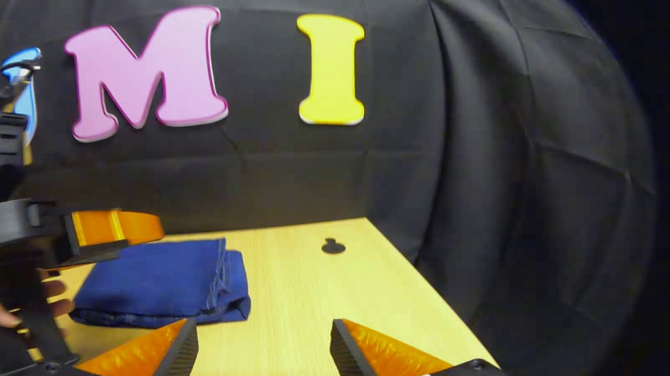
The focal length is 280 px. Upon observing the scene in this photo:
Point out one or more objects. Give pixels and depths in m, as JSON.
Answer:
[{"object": "folded jeans", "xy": [162, 289], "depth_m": 0.359}, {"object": "table", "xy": [288, 368], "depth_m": 0.271}]

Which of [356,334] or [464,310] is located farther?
[464,310]

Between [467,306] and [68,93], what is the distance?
1.235 m

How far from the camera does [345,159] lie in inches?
25.34

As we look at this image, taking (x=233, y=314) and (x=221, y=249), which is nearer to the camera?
(x=233, y=314)

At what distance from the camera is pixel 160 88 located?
17.07 inches

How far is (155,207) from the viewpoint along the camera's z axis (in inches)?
21.21

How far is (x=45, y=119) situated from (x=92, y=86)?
16.2cm

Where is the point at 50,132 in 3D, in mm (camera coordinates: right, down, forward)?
(-629, -175, 341)

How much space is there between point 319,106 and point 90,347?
68.8cm

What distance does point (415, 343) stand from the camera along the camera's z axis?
32.0 cm

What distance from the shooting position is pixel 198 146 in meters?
0.517

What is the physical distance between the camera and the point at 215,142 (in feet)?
1.729

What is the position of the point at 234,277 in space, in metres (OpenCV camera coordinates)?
(-0.171, 0.181, 0.424)

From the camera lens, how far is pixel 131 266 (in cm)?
38.5

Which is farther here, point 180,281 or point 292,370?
point 180,281

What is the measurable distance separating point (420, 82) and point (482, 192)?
1.183ft

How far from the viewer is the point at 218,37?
1.460 feet
